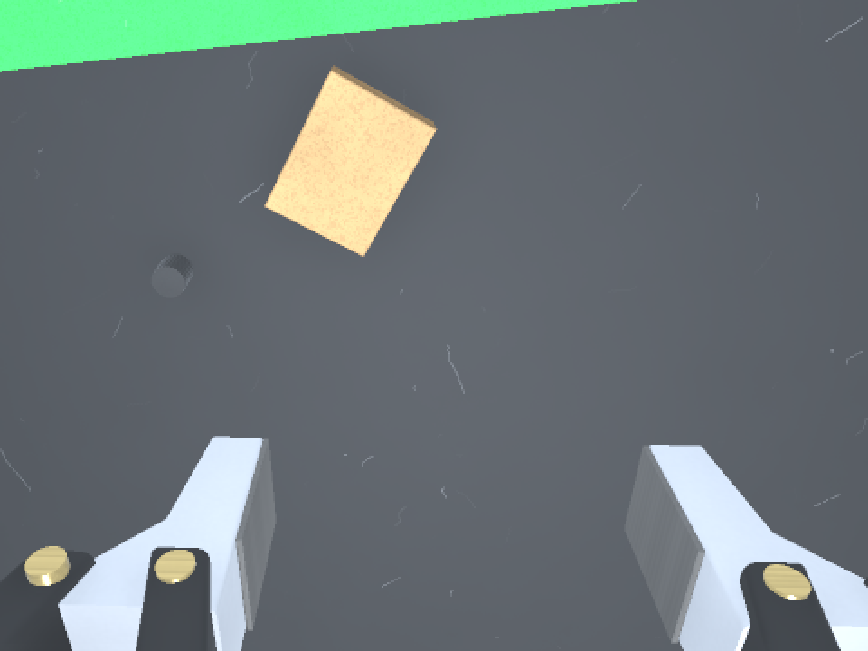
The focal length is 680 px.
How far in the gripper's pointing direction does the box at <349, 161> lie beyond the fingertips? Give it in centimetres.
Answer:
28.4 cm.
What forward advance puts the fingertips level with the spot at <91, 185>? Give it in centimetres.
Answer:
30.4 cm.
left shift needed to align gripper with the box? Write 1 for yes and 0 for no.
Answer:
1
